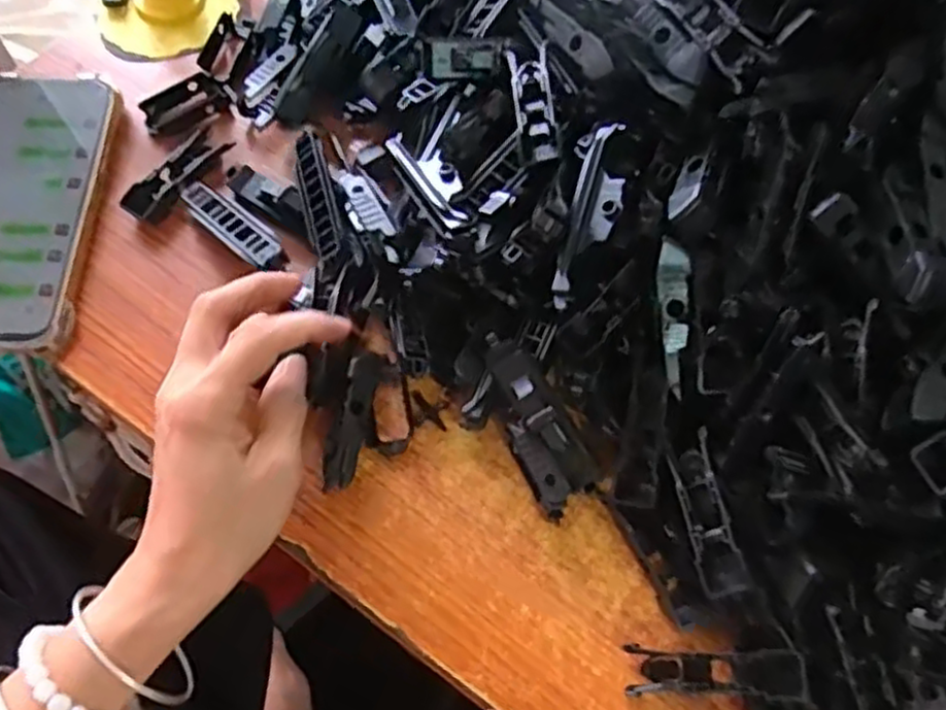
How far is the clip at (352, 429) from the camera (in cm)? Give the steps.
Endpoints: (375, 353), (331, 491)
Physical size ≈ 6.7 cm
Apparent size = √((375 - 331)² + (491 - 353)²) = 145 px
Focal length ≈ 740 px
Distance = focal length × physical size / apparent size = 740 × 6.7 / 145 = 34.2 cm
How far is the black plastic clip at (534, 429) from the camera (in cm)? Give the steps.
Endpoints: (490, 345), (573, 493)
Physical size ≈ 7.6 cm
Apparent size = √((573 - 490)² + (493 - 345)²) = 170 px
Distance = focal length × physical size / apparent size = 740 × 7.6 / 170 = 33.1 cm
